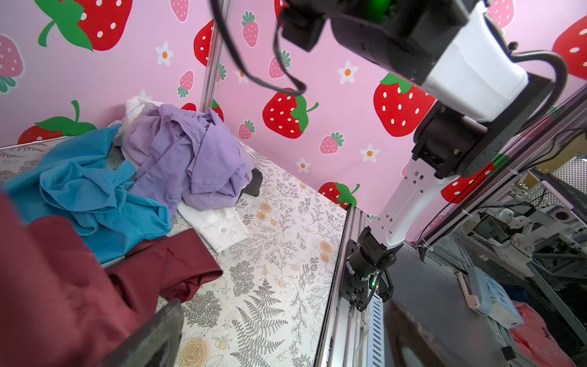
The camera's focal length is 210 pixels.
| closer to fingertips, the maroon cloth at <168, 269> vs the lavender garment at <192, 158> | maroon cloth |
| the blue cloth at <70, 187> left or right of hand | left |
| remaining TCP advance to the blue cloth at <70, 187> (centimetres) | 22.8 |
